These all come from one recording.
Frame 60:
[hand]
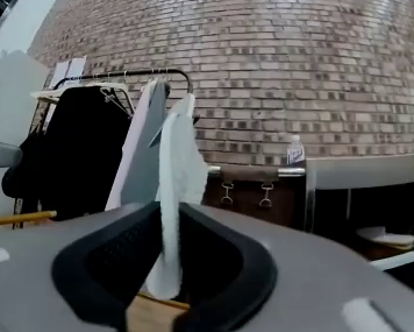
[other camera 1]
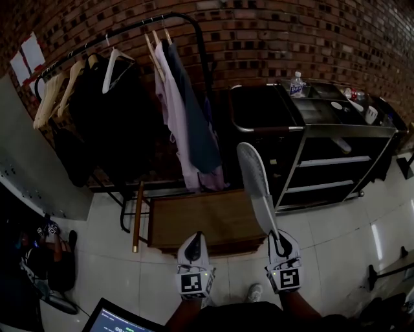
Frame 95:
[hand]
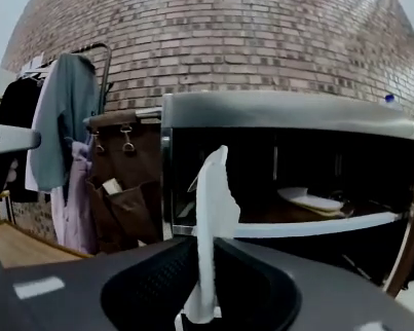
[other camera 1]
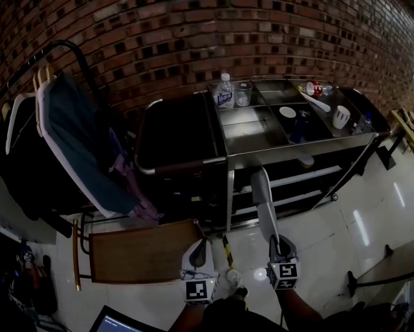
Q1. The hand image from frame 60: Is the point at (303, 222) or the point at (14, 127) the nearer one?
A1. The point at (303, 222) and the point at (14, 127) differ in depth, and the closer of them is the point at (303, 222).

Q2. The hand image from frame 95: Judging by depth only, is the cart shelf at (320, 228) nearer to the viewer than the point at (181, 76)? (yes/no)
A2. yes

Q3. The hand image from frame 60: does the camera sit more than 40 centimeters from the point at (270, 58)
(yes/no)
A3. yes

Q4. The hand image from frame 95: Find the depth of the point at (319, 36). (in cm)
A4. The photo places the point at (319, 36) at a depth of 67.7 centimeters.

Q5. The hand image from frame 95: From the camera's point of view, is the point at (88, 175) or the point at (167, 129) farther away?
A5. From the camera's viewpoint, the farther of the point at (167, 129) and the point at (88, 175) is the point at (88, 175).

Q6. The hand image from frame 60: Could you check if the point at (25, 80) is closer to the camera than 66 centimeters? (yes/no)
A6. no

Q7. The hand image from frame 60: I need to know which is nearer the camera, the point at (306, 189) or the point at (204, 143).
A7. Between the point at (306, 189) and the point at (204, 143), the one closer to the camera is the point at (306, 189).

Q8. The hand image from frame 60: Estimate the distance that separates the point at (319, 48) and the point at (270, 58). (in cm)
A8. The distance separating the point at (319, 48) and the point at (270, 58) is roughly 34.8 centimeters.

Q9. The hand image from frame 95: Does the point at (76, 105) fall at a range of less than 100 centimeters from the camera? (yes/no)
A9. yes

